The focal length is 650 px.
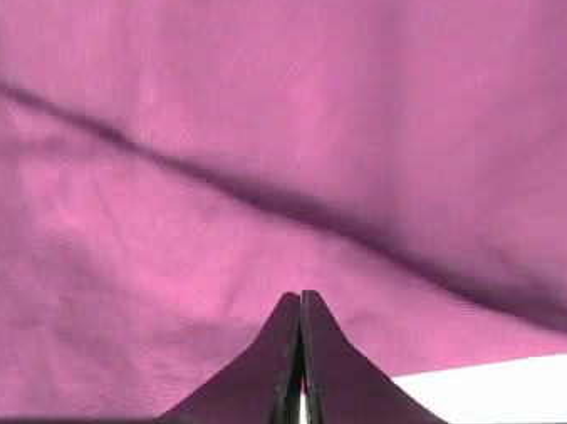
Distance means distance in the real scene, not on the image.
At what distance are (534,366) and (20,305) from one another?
146 mm

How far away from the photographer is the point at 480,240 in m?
0.17

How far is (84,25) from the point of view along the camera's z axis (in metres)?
0.15

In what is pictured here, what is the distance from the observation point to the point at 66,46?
0.16 m

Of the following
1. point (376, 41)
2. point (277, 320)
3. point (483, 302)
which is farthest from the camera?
point (483, 302)

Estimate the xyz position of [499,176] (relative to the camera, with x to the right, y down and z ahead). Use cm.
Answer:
(5.3, -0.9, 15.9)

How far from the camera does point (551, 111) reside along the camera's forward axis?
15.0 centimetres

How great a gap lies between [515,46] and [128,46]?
0.09 m

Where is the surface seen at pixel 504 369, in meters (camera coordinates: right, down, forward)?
(0.065, 0.046, 0.188)

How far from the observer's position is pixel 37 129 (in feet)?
0.54

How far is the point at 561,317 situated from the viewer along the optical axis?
0.563ft

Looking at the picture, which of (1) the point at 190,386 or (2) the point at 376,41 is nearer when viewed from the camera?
(2) the point at 376,41

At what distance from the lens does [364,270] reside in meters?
0.17

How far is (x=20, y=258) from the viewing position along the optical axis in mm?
180

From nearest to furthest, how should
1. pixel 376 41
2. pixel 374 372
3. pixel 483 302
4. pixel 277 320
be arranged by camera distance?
1. pixel 374 372
2. pixel 277 320
3. pixel 376 41
4. pixel 483 302

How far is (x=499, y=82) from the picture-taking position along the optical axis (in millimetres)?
149

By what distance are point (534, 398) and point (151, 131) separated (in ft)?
0.44

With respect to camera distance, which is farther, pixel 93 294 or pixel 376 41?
pixel 93 294

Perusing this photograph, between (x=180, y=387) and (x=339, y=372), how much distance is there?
10.5cm

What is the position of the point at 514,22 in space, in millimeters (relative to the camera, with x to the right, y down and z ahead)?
(51, -42, 142)

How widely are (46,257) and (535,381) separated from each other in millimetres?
146

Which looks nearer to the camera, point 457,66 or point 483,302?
point 457,66
